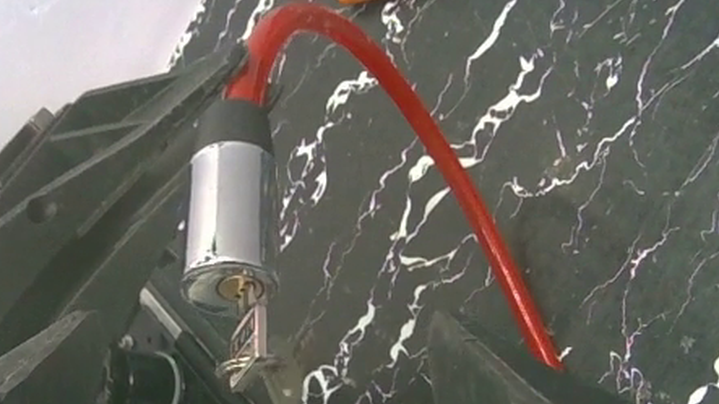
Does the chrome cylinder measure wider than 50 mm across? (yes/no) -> No
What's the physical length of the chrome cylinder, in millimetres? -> 45 mm
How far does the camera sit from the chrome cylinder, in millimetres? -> 174 mm
